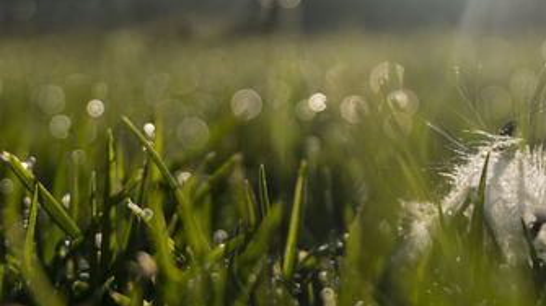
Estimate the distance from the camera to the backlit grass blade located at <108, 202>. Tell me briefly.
Depth: 23 cm.
